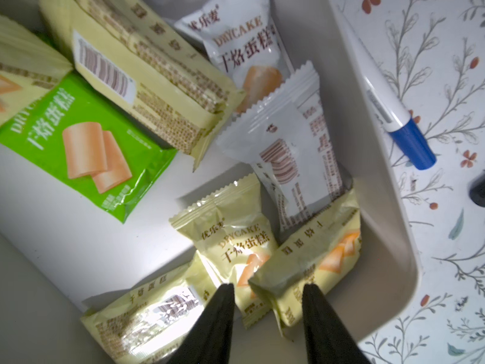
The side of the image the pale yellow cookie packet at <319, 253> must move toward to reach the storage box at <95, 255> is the left.
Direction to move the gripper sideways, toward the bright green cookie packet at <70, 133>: left.
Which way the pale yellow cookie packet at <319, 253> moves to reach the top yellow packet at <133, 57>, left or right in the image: left.
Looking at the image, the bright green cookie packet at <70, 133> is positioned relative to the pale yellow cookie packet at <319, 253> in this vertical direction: up.
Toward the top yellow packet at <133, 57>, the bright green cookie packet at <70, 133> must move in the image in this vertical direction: up.
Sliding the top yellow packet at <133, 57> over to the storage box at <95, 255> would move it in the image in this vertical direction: down.
